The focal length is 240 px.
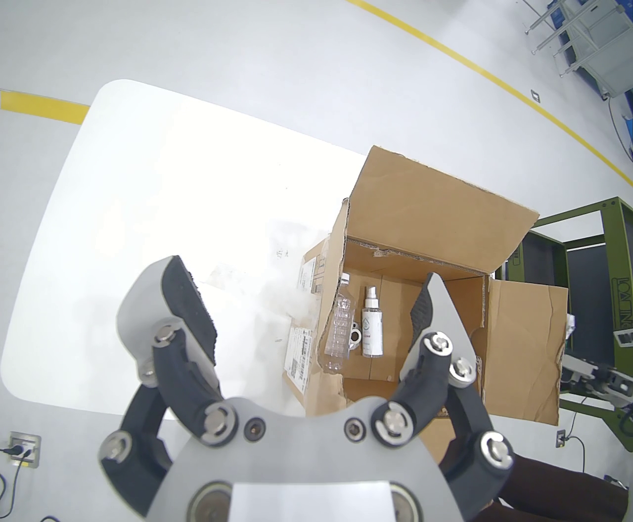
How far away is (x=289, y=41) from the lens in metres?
1.28

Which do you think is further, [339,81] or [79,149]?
[339,81]

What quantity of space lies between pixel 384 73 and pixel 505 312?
1.69 metres

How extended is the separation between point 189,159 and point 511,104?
267.3cm

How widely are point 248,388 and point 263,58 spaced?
1.56 m

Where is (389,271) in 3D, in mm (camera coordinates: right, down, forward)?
(162, 15, 468)

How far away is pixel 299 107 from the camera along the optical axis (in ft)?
4.06

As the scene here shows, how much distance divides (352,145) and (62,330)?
1377 mm

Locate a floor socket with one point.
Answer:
(27,444)

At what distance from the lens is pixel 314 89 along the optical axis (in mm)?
1284

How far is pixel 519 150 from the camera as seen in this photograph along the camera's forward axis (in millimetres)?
1774

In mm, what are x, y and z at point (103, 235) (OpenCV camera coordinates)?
(-347, -47, 384)

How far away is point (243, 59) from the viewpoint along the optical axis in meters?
1.18

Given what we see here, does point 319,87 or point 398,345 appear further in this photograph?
point 319,87

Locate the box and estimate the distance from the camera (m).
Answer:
(434,208), 0.319 m

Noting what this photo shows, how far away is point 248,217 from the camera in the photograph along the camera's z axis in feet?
1.52

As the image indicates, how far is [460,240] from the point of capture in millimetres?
357

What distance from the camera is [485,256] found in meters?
0.38
